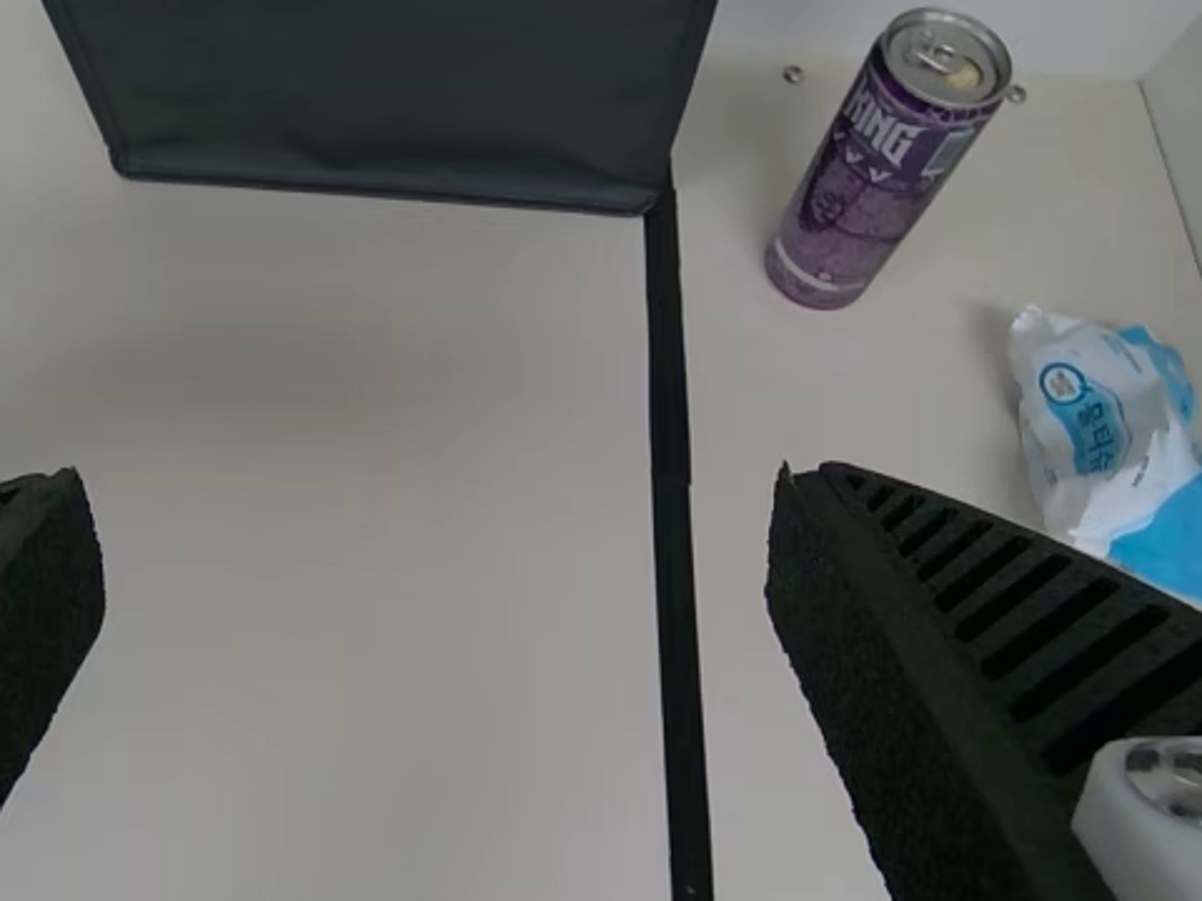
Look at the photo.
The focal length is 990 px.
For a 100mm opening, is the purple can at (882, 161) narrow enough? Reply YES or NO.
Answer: YES
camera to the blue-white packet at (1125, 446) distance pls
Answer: about 441mm
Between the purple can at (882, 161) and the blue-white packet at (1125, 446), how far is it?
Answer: about 172mm
